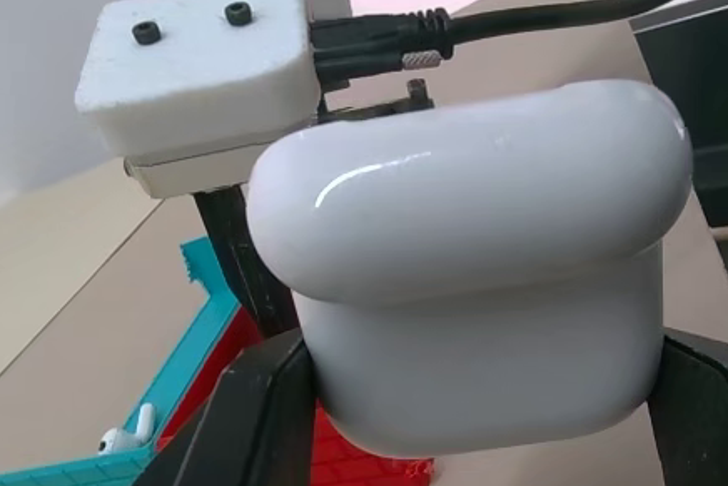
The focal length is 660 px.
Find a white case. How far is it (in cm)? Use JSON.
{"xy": [468, 251], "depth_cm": 7.2}
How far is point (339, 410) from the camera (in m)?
0.092
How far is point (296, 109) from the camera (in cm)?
12.4
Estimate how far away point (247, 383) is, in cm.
7.7
